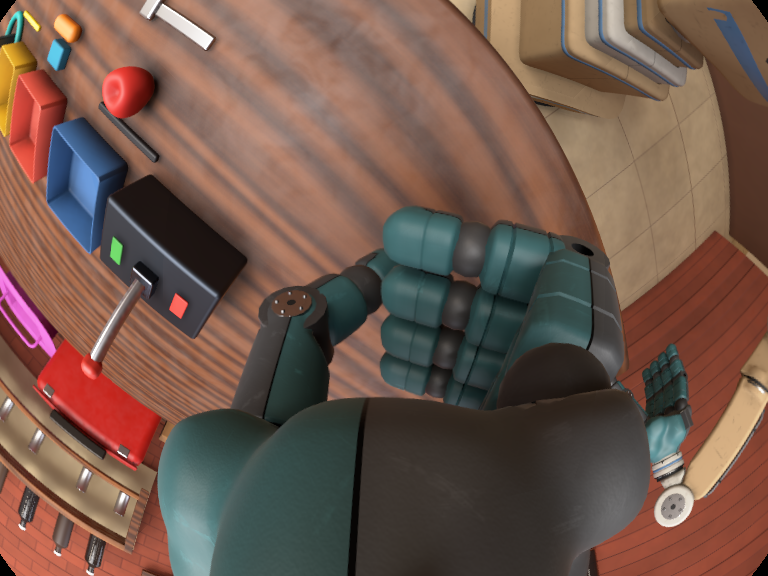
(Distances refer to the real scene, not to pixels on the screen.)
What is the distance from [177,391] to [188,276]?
1.609 ft

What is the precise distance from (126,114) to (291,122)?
171 millimetres

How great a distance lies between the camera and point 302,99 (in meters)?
0.186

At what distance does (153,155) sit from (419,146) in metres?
0.267

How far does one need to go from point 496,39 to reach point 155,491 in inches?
105.39

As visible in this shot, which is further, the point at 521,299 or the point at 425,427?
the point at 521,299

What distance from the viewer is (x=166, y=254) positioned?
19.9 centimetres

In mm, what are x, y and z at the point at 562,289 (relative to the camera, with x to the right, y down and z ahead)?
(46, 0, 62)

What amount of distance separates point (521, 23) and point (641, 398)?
5.483 feet

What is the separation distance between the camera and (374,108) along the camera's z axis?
0.629 feet

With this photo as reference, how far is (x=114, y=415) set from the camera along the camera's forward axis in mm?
667

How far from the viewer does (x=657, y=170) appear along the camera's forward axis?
31.25 inches

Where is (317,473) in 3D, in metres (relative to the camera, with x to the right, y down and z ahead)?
(-0.007, 0.019, 0.024)

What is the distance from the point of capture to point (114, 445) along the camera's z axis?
1.975ft

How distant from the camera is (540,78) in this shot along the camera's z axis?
55.8cm

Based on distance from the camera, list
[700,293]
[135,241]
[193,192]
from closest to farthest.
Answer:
1. [135,241]
2. [193,192]
3. [700,293]

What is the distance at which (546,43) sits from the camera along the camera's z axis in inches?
15.17

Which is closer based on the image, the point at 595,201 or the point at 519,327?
the point at 519,327

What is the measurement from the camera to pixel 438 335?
0.440ft

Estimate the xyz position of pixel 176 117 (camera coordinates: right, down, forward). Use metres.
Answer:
(-0.201, -0.165, 0.184)

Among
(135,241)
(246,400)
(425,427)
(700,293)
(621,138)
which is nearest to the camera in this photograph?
(425,427)

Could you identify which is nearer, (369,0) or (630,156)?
(369,0)

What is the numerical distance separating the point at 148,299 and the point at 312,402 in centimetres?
27.6
